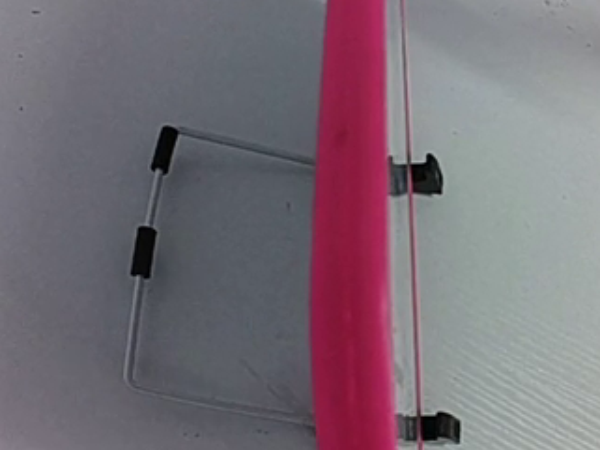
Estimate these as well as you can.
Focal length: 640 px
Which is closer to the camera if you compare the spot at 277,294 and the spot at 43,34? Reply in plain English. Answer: The nearer one is the spot at 277,294.
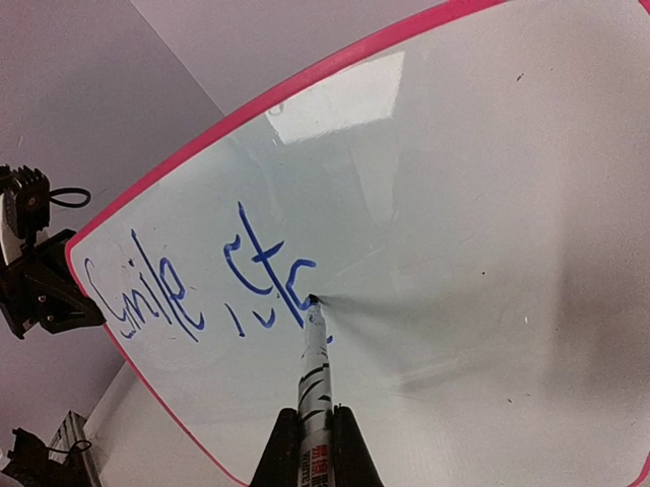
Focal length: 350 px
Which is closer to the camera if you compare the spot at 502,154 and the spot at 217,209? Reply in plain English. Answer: The nearer one is the spot at 502,154.
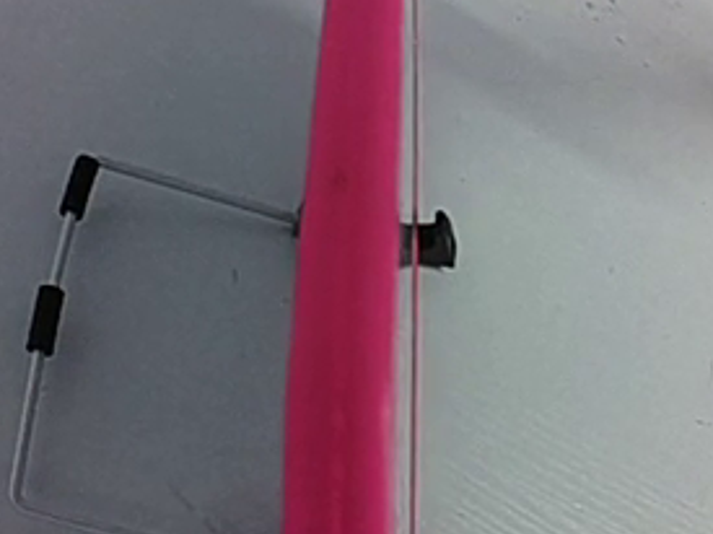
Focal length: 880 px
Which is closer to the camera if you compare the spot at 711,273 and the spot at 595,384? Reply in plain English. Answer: The nearer one is the spot at 595,384.
